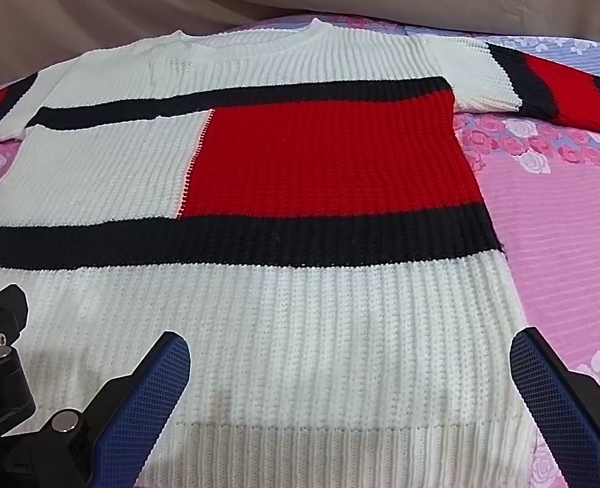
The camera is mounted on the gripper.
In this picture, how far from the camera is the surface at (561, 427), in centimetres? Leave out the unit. 7.0
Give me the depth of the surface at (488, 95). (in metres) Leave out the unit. 0.350
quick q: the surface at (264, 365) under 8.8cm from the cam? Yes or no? No
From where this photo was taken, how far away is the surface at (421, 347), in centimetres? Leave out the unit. 19.2
